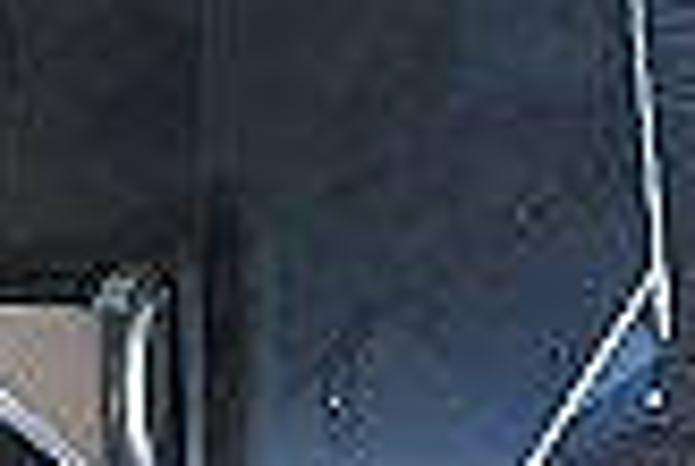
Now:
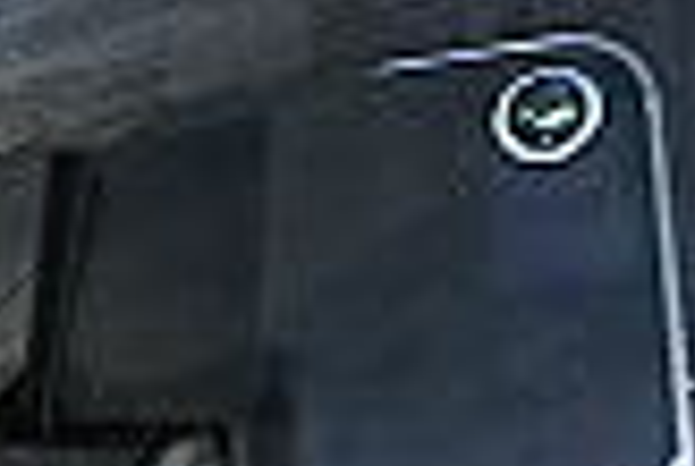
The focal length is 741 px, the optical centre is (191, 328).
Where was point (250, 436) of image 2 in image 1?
[199, 263]
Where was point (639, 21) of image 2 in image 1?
out of view
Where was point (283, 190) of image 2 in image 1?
[227, 5]
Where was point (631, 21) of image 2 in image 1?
out of view
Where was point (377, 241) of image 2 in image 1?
[333, 59]
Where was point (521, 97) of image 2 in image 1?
out of view
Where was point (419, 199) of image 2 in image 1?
[380, 12]
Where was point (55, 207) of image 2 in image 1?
out of view
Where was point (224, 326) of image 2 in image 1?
[156, 164]
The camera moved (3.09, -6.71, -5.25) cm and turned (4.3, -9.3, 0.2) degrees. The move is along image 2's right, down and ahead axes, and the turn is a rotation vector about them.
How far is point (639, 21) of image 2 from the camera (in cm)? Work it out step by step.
Match in image 1: out of view, so can't triangulate
Estimated depth ≈ 65.5 cm
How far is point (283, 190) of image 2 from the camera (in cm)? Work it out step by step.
Match in image 1: (227, 5)
Lens distortion: small
Corrected for the turn = (227, 5) rotated by (-4.3, 9.3, -0.2) degrees = (346, 63)
Shift in y = 63 - 190 = -127 px
Pixels from centre = 63 - 328 = -265 px
Depth = (focal length * move down - pixels from centre * move ahead) / shift = (741 * (-6.71) - (-265) * (-5.25)) / (-127) = (-4972.11 - 1391.25) / (-127) = -6363.36 / (-127) = 50.1 cm
